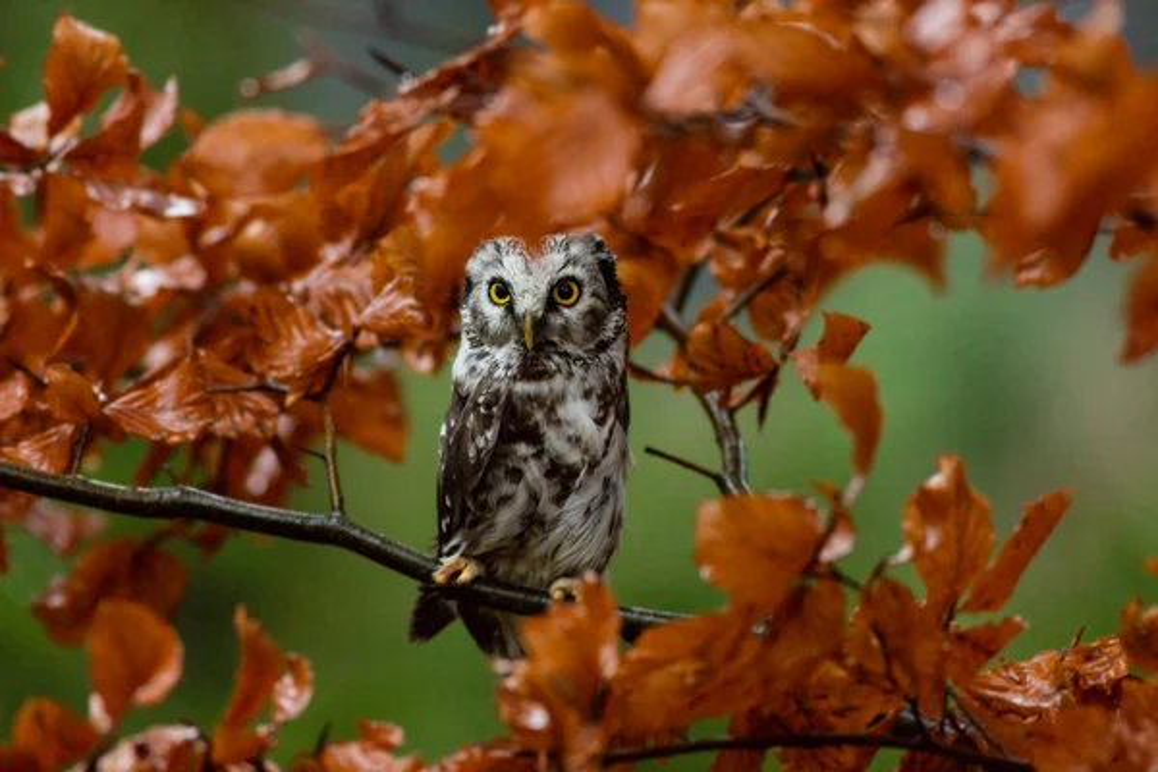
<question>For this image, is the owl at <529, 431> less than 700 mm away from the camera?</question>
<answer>no</answer>
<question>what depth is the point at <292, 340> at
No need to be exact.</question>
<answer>96 cm</answer>
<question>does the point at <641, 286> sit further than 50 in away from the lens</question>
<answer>no</answer>
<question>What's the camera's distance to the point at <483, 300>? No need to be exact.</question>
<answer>116 cm</answer>
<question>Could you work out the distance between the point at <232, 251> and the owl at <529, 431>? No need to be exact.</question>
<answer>19 cm</answer>
